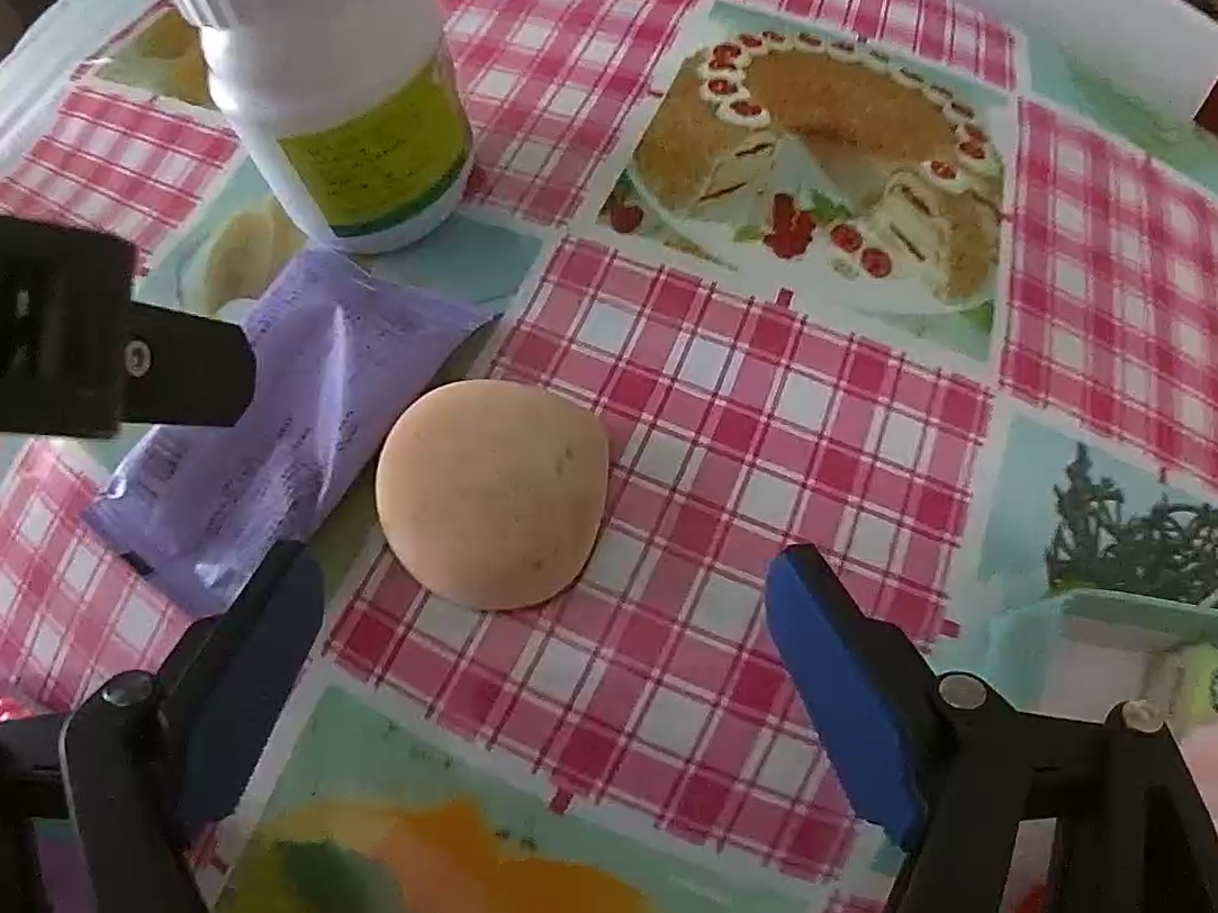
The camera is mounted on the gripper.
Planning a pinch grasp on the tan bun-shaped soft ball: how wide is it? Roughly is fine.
48 mm

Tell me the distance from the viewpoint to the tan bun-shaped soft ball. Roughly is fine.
139 mm

